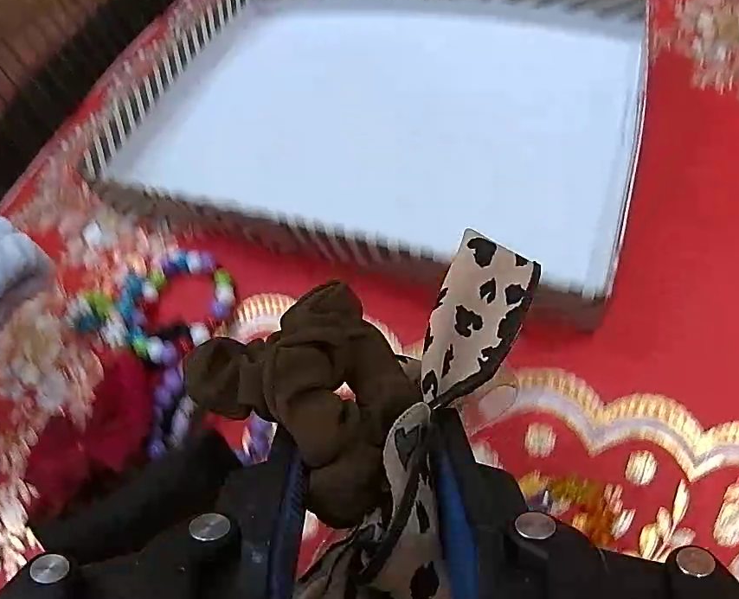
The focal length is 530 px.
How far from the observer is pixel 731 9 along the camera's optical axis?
297 mm

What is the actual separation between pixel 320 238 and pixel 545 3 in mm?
231

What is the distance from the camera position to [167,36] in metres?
0.458

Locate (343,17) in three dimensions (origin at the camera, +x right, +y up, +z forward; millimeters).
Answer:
(-19, 224, 382)

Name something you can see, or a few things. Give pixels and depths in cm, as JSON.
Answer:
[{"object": "leopard-print ribbon", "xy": [480, 312], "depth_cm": 11.1}, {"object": "brown scrunchie", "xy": [307, 372], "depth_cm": 12.6}]

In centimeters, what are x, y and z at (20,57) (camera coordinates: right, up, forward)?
(-38.7, 26.8, 45.5)

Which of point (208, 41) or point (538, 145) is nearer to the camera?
point (538, 145)

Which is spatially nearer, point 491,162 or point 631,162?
point 631,162

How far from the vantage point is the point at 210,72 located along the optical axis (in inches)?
15.36

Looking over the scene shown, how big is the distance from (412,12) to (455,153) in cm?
15.6

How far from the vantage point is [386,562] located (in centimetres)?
10.7

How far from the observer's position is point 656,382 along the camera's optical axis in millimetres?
200

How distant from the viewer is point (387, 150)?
296 mm

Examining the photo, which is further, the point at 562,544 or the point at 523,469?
the point at 523,469

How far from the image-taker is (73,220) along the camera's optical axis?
35.0 cm

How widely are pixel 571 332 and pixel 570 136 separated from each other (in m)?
0.117

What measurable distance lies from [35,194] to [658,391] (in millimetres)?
466

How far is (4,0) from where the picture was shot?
408 mm
